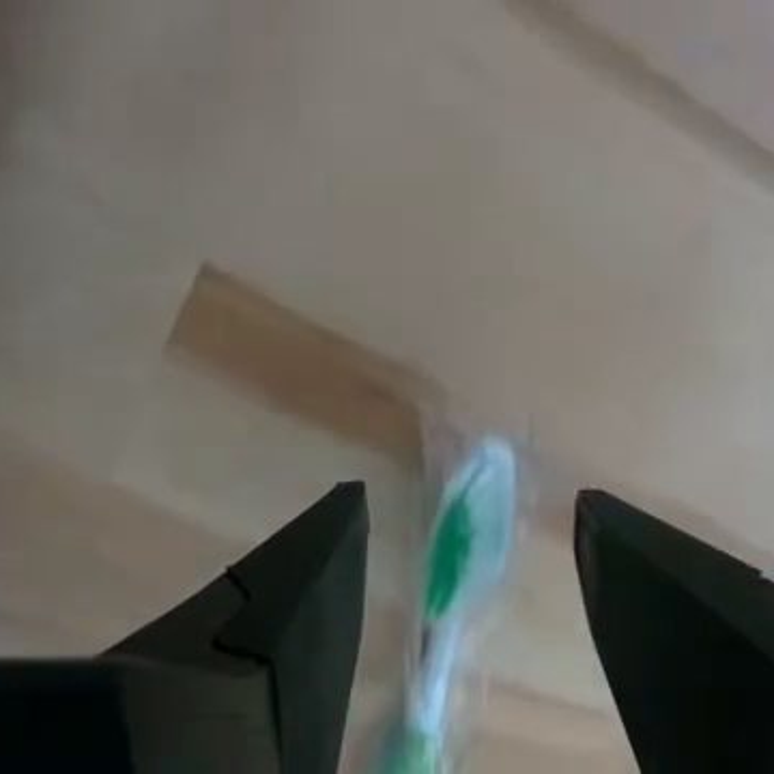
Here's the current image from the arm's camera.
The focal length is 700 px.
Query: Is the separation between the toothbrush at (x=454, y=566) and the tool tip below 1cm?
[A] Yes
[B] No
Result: [B]
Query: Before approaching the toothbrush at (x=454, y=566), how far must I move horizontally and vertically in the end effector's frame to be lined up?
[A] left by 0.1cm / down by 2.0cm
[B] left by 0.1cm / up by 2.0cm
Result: [A]
